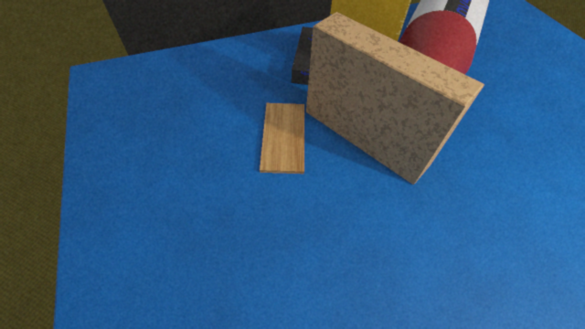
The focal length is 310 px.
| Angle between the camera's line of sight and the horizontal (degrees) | 55 |
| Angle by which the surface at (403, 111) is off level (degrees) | 90 |
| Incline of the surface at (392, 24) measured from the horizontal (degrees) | 90 |
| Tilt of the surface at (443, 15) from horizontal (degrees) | 9 |
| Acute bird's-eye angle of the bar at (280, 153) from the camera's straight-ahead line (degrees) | 1 |
